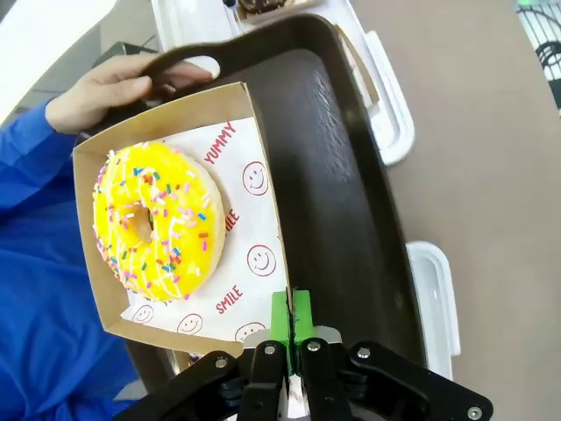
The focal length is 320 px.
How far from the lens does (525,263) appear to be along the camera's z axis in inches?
14.18

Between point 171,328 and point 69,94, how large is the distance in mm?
229

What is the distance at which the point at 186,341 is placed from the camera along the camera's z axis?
18.9cm

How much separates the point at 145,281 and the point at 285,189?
122 millimetres

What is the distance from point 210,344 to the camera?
0.603 ft

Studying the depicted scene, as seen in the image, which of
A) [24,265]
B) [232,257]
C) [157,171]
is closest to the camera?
[157,171]

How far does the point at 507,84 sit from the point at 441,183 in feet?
0.617

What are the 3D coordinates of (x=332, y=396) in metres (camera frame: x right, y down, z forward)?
(0.014, 0.047, 0.072)

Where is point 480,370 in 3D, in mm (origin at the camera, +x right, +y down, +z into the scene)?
(319, 247, 388)

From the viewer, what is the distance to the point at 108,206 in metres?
0.171

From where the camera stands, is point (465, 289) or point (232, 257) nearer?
point (232, 257)

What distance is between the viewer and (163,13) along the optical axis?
0.451 metres

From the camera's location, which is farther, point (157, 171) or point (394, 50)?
point (394, 50)

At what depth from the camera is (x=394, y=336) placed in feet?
0.724

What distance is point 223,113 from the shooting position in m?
0.175

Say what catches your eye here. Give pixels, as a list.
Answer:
- kraft cardboard box (255, 115)

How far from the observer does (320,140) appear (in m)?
0.233

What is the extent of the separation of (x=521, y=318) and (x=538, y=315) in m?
0.035
